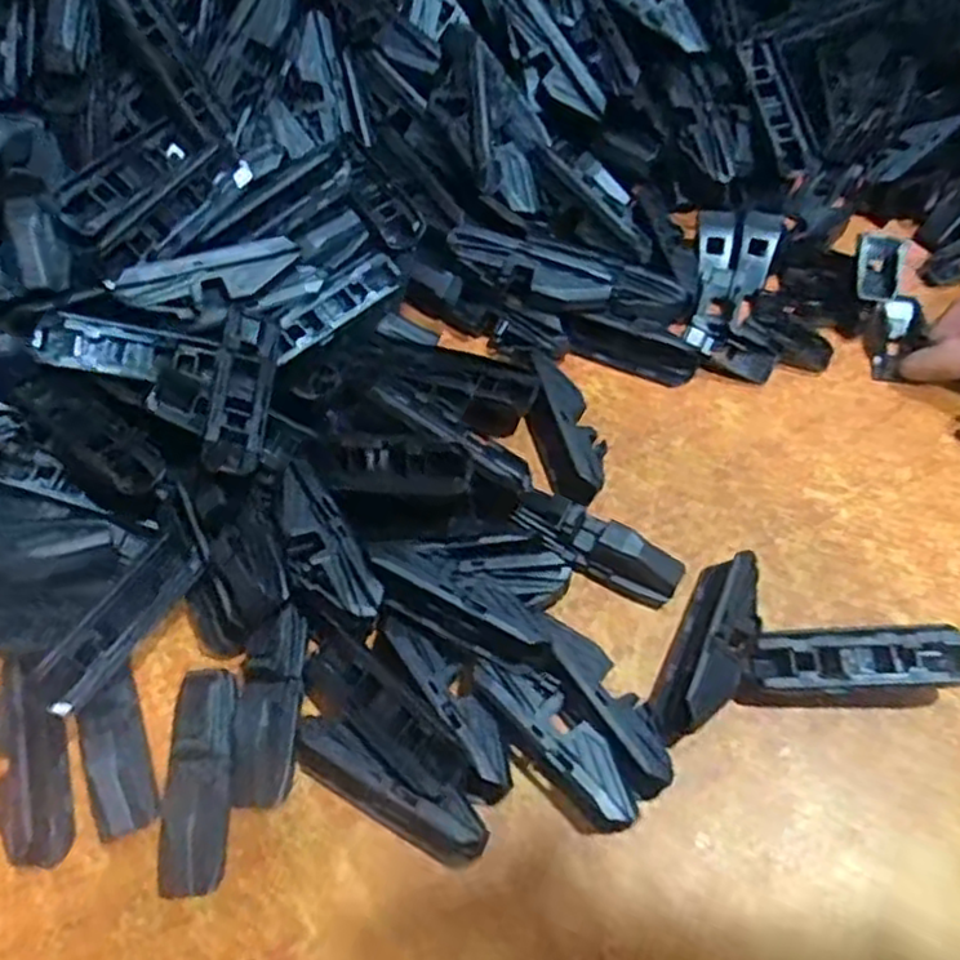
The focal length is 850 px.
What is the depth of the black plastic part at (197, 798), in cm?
29.1
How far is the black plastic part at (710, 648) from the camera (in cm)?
30.4
